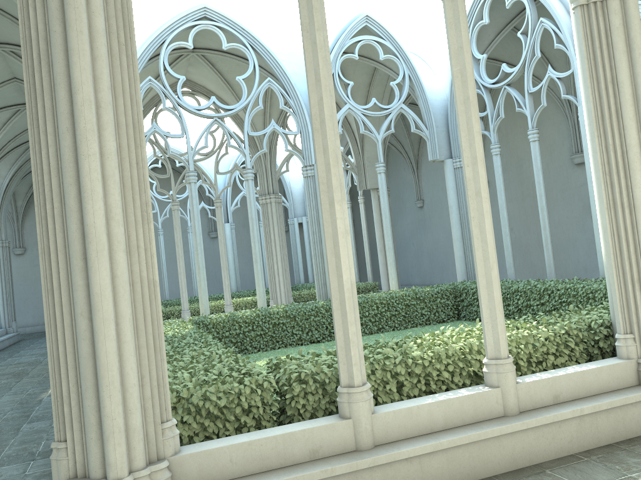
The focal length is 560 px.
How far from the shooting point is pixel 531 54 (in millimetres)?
11528

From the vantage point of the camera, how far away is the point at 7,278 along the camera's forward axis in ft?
72.3

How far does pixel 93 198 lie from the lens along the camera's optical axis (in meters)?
3.34

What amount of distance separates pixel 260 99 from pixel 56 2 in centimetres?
952

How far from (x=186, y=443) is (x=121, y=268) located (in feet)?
4.80

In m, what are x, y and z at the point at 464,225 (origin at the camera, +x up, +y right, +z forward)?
(0.38, 3.68, 14.17)

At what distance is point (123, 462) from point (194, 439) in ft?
2.58

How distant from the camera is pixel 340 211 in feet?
13.4

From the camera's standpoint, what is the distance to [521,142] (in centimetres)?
1814

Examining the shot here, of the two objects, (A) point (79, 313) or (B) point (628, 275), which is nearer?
(A) point (79, 313)

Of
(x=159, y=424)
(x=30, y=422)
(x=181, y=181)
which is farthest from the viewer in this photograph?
(x=181, y=181)

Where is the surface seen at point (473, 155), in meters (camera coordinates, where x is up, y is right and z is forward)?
(0.69, 1.25, 4.54)

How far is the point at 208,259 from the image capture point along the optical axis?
96.0ft

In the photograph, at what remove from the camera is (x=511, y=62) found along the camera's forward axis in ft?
54.6

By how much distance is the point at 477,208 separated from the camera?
14.9 ft

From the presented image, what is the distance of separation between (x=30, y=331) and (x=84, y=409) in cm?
2609

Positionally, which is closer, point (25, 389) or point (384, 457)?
point (384, 457)

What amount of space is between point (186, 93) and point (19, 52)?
15.3ft

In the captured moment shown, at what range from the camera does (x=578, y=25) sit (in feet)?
16.8

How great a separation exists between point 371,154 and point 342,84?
102 inches

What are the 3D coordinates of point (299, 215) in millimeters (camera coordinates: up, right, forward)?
(1165, -1014, 26831)

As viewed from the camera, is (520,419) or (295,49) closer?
(520,419)

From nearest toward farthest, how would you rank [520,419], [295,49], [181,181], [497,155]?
[520,419] → [497,155] → [295,49] → [181,181]
